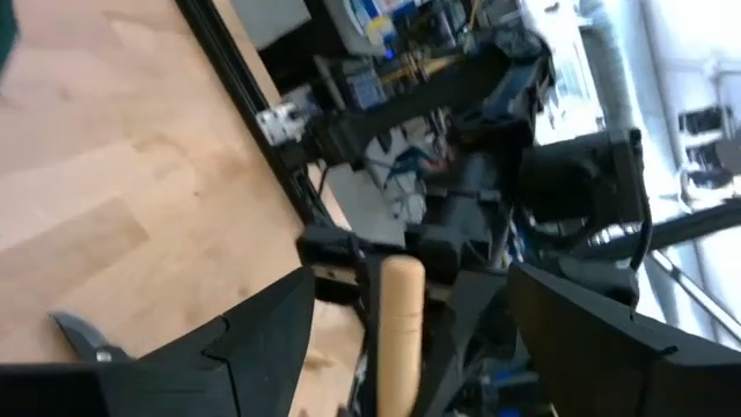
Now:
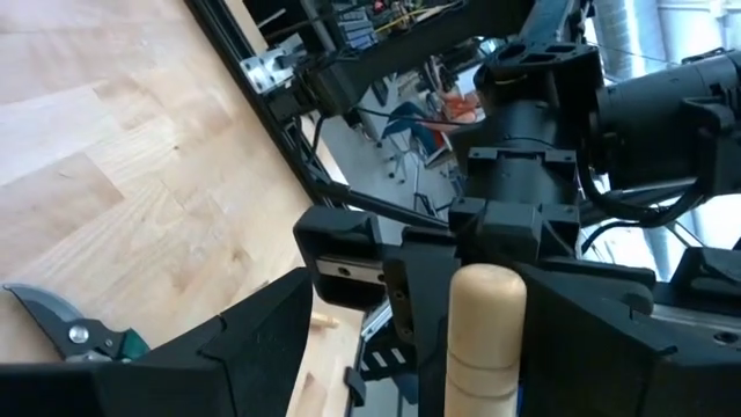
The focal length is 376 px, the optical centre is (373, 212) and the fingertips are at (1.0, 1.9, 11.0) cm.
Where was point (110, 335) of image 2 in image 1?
[128, 359]
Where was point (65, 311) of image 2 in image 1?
[94, 336]
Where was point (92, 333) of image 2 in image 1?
[114, 357]
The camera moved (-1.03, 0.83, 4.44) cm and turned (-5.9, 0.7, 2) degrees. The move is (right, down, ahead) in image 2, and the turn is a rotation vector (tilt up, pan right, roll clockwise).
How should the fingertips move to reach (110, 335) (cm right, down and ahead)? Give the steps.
Match in image 1: (128, 359)
Lens distortion: small
Corrected for the turn = (128, 359) rotated by (5.9, -0.7, -2) degrees = (135, 325)
Shift in x = 135 − 110 = 25 px
Pixels from centre = 135 − 373 = -238 px
Depth = (focal length × move right − pixels from centre × move ahead) ÷ shift = (376 × (-1.03) − (-238) × 4.44) ÷ 25 = (-387.28 − (-1056.72)) ÷ 25 = 669.44 ÷ 25 = 26.8 cm
Right of the camera ≈ -19.0 cm
Down from the camera ≈ 8.9 cm
Offset = (right, down, depth) − fingertips = (-19.0, 8.9, 26.8) − (1.0, 1.9, 11.0) = (-20.0, 7.0, 15.8) cm
Is that point where the fingertips would close? no
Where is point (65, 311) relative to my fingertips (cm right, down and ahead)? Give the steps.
Match in image 1: (94, 336)
Lens distortion: small
Corrected for the turn = (94, 336) rotated by (5.9, -0.7, -2) degrees = (99, 305)
Shift in x = 99 − 65 = 34 px
Pixels from centre = 99 − 373 = -274 px
Depth = (focal length × move right − pixels from centre × move ahead) ÷ shift = (376 × (-1.03) − (-274) × 4.44) ÷ 34 = (-387.28 − (-1216.56)) ÷ 34 = 829.28 ÷ 34 = 24.4 cm
Right of the camera ≈ -20.3 cm
Down from the camera ≈ 6.5 cm
Offset = (right, down, depth) − fingertips = (-20.3, 6.5, 24.4) − (1.0, 1.9, 11.0) = (-21.3, 4.6, 13.4) cm
Is that point where the fingertips would close? no
